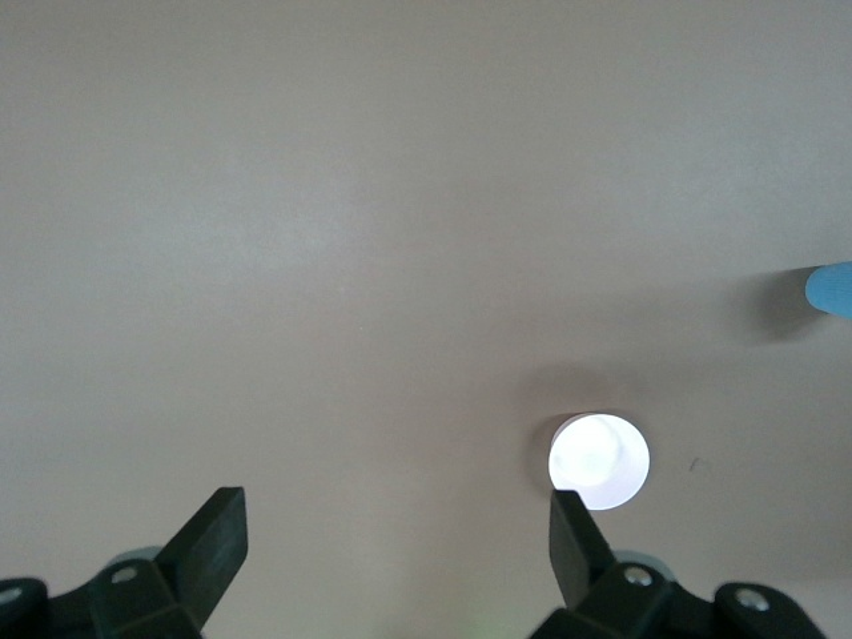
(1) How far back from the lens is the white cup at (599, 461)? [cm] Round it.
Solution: about 65cm
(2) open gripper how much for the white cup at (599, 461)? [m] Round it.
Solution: about 0.12m
